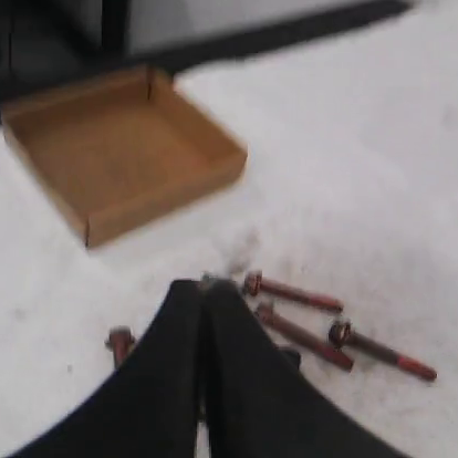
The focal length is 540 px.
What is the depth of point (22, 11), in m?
1.937
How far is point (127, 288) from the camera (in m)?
0.392
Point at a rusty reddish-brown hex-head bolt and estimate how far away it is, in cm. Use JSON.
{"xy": [342, 335], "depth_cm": 37.4}
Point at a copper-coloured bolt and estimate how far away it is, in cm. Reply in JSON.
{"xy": [298, 335], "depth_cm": 37.5}
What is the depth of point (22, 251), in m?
0.402
